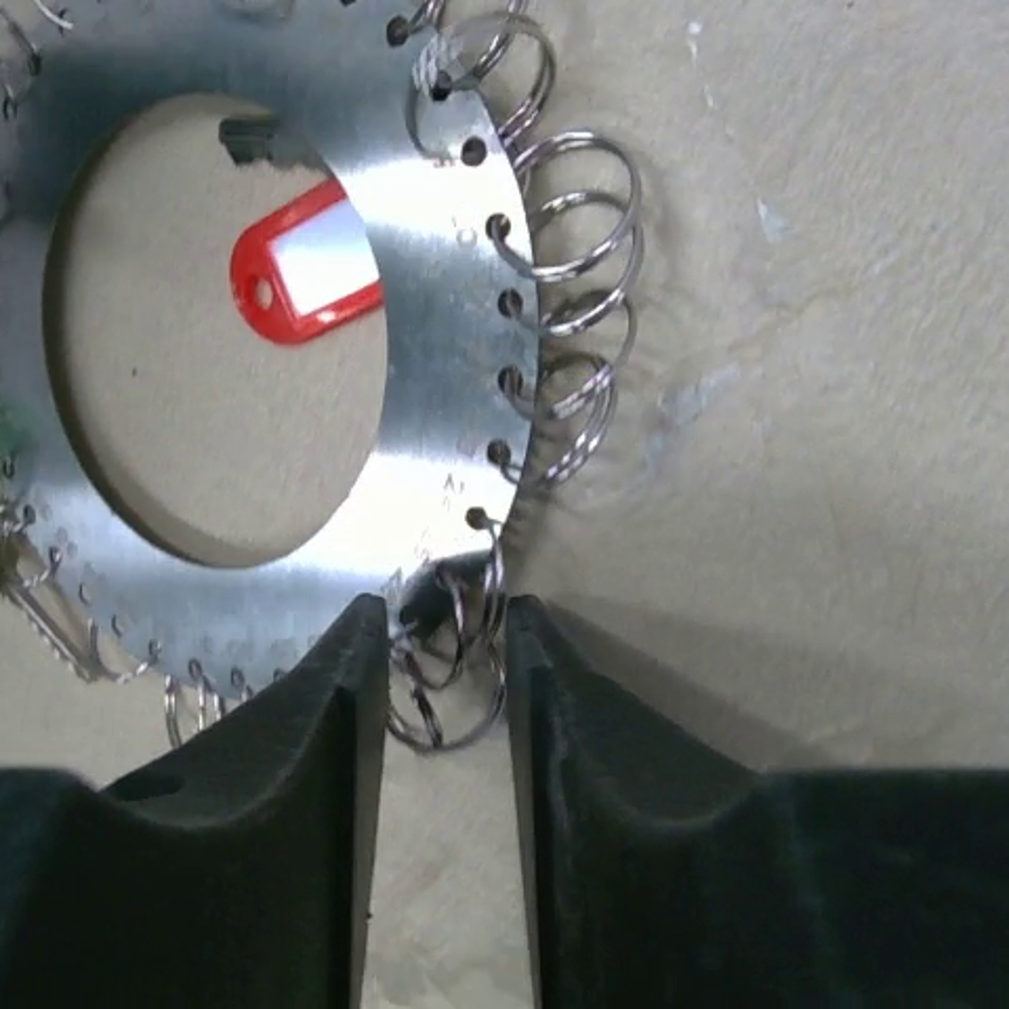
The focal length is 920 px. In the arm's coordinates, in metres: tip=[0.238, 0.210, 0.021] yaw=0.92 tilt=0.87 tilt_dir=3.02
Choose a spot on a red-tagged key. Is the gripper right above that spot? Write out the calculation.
Red-tagged key: at (305, 284)
Going straight down, the gripper lands at: (459, 606)
Offset right in the image ≈ -0.030 m
Offset up in the image ≈ 0.054 m
Image right, in the arm's axes = (cos(yaw), sin(yaw)) = (cos(0.92), sin(0.92)) = (0.606, 0.796)
Image up, in the arm's axes = (-sin(yaw), cos(yaw)) = (-0.796, 0.606)
Move = offset right × image right + offset up × image up = -0.030 × (0.606, 0.796) + 0.054 × (-0.796, 0.606) = (-0.061, 0.009) m
Target = tip + move = (0.238, 0.210) + (-0.061, 0.009) = (0.177, 0.219) m
Length of the move = √((-0.061)² + 0.009²) = 0.062 m
Lined up (within 0.02 m)? 0.062 ≥ 0.02, so no
